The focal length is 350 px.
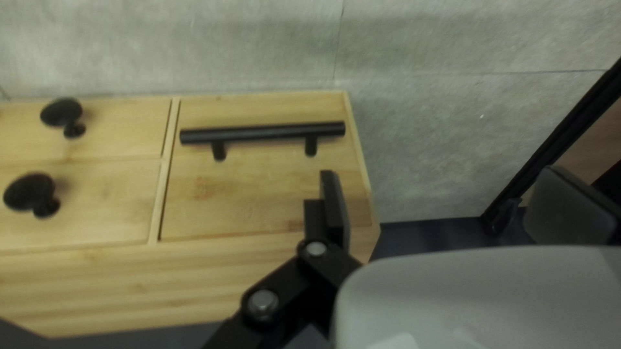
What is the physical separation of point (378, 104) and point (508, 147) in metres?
0.211

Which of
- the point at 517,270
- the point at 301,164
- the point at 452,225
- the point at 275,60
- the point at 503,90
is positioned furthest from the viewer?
the point at 452,225

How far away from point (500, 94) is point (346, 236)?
35.8cm

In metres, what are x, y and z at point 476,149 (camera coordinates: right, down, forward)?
(0.228, -0.037, 0.471)

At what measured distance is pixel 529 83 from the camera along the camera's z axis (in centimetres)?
37.6

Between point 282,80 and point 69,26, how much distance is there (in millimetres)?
188

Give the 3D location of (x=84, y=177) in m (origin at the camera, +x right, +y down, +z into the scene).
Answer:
(-0.183, 0.000, 0.286)

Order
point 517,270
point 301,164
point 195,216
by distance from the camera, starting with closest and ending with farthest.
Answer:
point 517,270 → point 195,216 → point 301,164

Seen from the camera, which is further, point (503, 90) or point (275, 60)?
point (503, 90)

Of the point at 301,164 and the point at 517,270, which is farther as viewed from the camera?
the point at 301,164

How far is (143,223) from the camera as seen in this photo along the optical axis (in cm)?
26.6

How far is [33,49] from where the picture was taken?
0.311 meters

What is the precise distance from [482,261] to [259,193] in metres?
0.215

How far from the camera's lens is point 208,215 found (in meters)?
0.269

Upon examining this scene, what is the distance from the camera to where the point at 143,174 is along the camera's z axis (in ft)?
0.951

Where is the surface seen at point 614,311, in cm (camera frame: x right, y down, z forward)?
(5.9, 2.6, 6.7)

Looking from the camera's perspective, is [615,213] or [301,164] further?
[301,164]

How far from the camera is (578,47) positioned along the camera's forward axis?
0.339 metres

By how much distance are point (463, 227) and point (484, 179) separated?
0.134 metres

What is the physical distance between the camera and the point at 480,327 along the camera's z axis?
2.58 inches

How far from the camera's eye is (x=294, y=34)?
0.311 m

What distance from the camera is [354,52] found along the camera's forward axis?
0.330 meters

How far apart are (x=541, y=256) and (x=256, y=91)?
32.2cm
